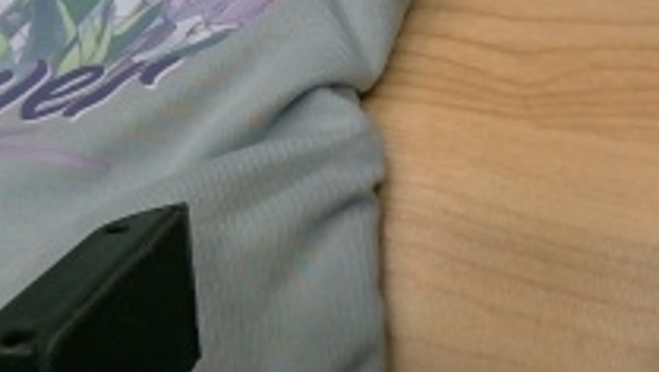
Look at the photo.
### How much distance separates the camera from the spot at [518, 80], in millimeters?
141 millimeters.

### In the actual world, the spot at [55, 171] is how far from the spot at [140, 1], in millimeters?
Roughly 49 millimeters.

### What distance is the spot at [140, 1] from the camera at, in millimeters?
Its depth is about 173 millimeters.

